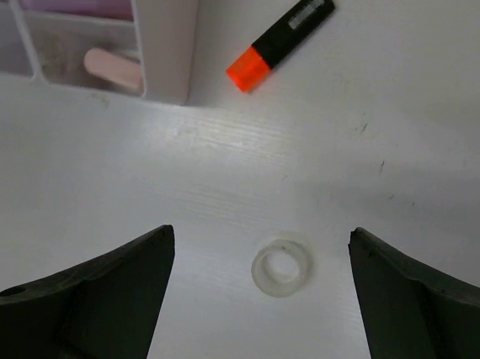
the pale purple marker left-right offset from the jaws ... 4.7in to the left
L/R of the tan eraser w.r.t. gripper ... left
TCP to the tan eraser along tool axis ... 7.0in
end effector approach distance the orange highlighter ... 7.4in
